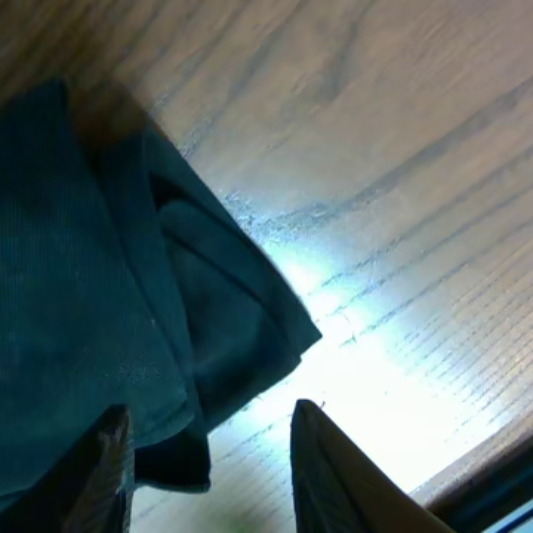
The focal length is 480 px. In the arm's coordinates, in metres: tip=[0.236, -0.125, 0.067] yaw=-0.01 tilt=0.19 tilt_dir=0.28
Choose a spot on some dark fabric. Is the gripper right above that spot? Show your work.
Dark fabric: pixel (21, 287)
Spot straight below the gripper: (169, 282)
Gap right in the image: about -0.049 m
Gap up in the image: about 0.002 m
Image right, in the arm's axes = (cos(yaw), sin(yaw)) = (cos(-0.01), sin(-0.01)) = (1.000, -0.010)
Image up, in the arm's axes = (-sin(yaw), cos(yaw)) = (0.010, 1.000)
Move = gap right * image right + gap up * image up = -0.049 * (1.000, -0.010) + 0.002 * (0.010, 1.000) = (-0.049, 0.002) m
Target = tip + move = (0.236, -0.125) + (-0.049, 0.002) = (0.187, -0.123) m
Length of the move = sqrt((-0.049)^2 + 0.002^2) = 0.049 m
Lined up (within 0.02 m)? 0.049 >= 0.02, so no
